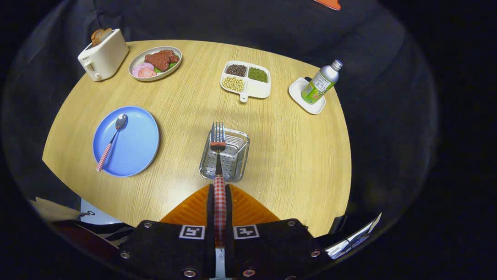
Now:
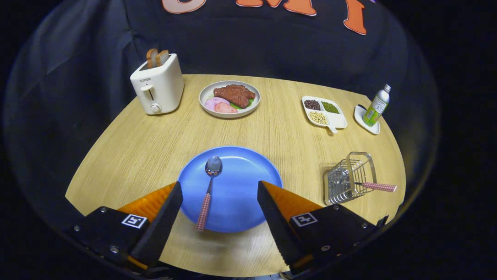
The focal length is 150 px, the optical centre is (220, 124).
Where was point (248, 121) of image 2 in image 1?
[161, 84]
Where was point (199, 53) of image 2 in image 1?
[150, 20]
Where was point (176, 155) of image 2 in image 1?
[103, 114]
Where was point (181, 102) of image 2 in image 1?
[120, 68]
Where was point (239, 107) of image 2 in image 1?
[160, 70]
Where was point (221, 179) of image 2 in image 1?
[124, 133]
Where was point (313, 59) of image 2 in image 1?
[262, 25]
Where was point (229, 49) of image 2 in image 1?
[175, 16]
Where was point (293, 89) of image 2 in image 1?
[227, 53]
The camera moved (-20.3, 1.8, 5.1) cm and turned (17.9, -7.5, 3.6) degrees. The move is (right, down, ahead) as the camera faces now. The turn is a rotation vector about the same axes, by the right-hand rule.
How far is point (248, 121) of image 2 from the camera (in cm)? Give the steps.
Match in image 1: (161, 84)
Lens distortion: too large to triangulate
Depth ~ 41.2 cm
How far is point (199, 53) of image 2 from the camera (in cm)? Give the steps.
Match in image 1: (150, 20)
Lens distortion: too large to triangulate
Depth ~ 66.8 cm
